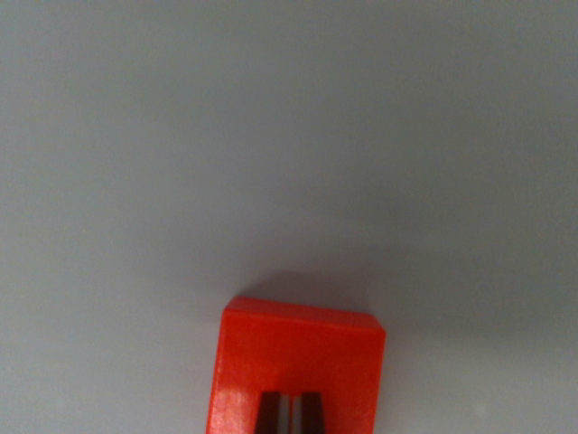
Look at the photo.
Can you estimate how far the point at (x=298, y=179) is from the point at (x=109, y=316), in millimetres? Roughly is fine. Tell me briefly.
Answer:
That's roughly 70 mm.
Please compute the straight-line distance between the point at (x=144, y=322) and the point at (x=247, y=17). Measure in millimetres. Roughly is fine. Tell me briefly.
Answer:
~96 mm
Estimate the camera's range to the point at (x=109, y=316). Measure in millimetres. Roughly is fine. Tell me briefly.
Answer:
167 mm or so.
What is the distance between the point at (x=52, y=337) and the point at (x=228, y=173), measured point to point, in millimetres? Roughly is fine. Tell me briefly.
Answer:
Somewhere around 72 mm.
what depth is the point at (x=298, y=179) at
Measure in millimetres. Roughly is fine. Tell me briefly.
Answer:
165 mm.
